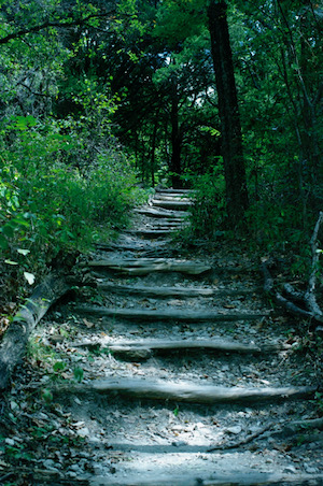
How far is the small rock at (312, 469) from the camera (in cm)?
222.3
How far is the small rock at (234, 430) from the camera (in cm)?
276.4
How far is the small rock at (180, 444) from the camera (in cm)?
264.8
